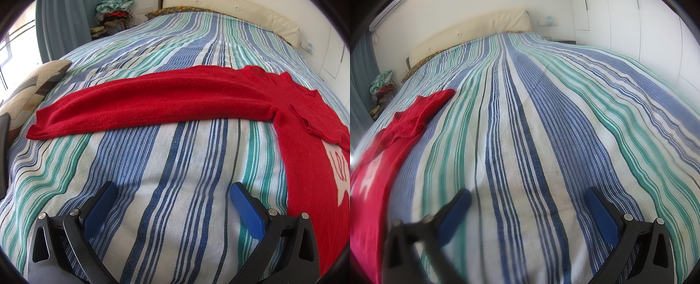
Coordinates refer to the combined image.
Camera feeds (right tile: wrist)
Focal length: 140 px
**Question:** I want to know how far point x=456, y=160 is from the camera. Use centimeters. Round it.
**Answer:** 13 cm

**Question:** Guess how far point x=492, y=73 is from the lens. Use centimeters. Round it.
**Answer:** 29 cm

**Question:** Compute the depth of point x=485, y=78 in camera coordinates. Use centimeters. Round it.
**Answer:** 28 cm

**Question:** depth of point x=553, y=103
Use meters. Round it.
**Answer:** 0.16 m

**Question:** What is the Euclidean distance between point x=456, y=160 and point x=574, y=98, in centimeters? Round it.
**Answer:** 16 cm

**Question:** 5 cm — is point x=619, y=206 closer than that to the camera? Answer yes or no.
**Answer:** no

